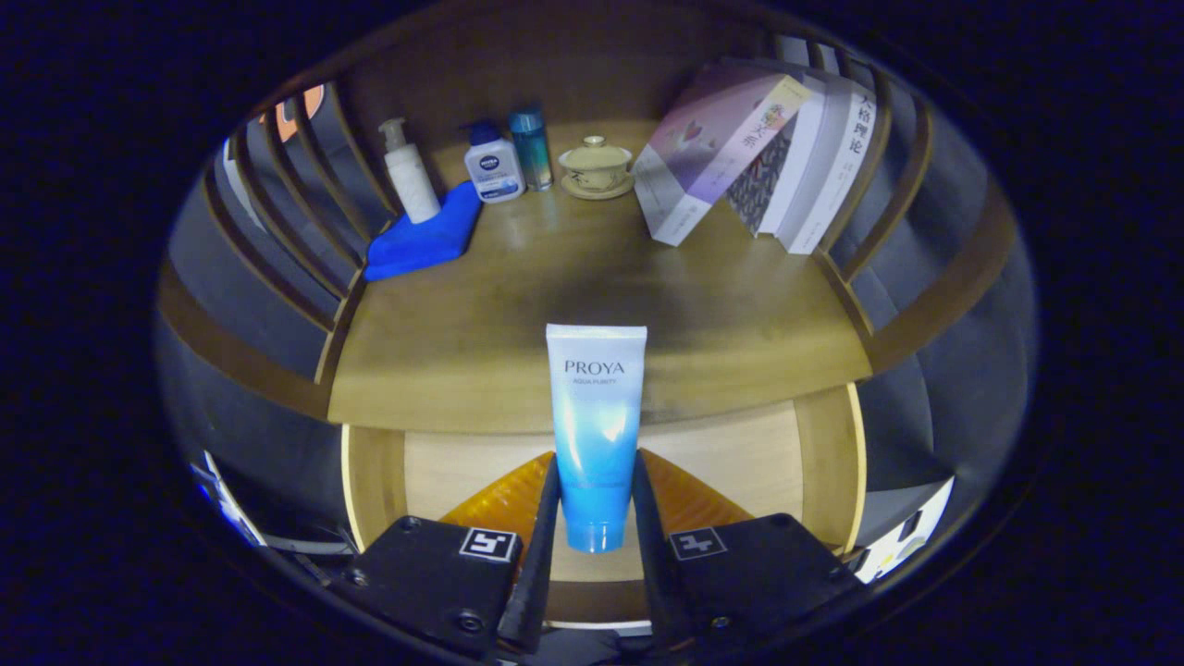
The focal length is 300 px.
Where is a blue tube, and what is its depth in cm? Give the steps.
Location: (598, 417)
Edge pixels: (554, 437), (637, 440)
Span in pixels = √((637 - 554)² + (440 - 437)²) = 83 px
True span ≈ 3.5 cm
Distance from the camera = focal length × true span / span in pixels = 300 × 3.5 / 83 = 12.7 cm
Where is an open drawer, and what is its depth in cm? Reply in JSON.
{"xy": [740, 463], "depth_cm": 26.3}
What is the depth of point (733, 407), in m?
0.19
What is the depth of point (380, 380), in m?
0.21
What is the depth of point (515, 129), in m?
0.24
